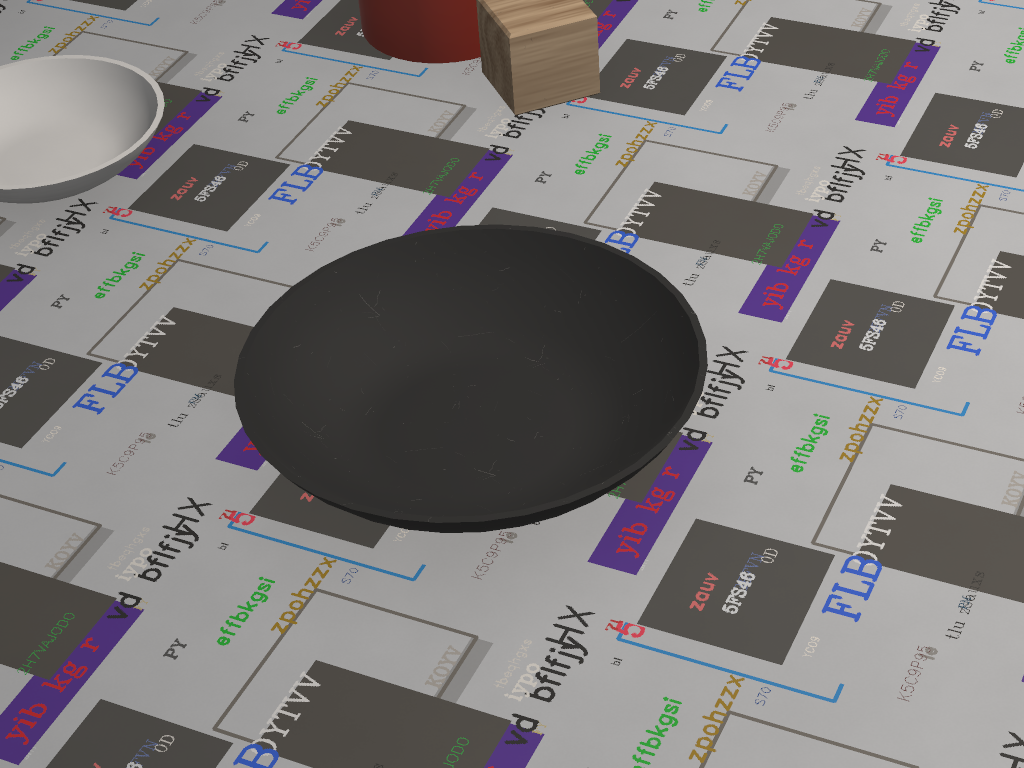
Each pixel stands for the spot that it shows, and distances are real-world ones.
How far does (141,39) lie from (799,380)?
417 millimetres

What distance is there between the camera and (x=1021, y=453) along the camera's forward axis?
2.475ft

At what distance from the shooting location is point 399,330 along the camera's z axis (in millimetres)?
815

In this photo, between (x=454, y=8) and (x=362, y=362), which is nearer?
(x=362, y=362)

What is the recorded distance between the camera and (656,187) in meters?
0.903

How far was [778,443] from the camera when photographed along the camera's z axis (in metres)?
0.767

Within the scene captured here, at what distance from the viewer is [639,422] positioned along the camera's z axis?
0.762 m

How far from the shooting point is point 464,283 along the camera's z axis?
0.823 m

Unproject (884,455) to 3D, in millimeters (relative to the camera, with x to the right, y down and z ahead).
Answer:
(137, 26, 758)

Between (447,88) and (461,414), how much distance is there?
0.246 m

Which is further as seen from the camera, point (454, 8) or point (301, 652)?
point (454, 8)

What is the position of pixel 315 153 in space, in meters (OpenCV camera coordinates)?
(-0.090, -0.105, 0.942)

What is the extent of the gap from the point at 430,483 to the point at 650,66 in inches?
12.18

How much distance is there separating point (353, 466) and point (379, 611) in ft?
0.235

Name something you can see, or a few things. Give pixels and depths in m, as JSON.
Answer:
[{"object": "block", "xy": [539, 51], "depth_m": 0.938}]

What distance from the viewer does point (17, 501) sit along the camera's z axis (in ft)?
2.522

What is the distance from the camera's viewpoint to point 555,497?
0.742 meters

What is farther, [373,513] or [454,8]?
[454,8]
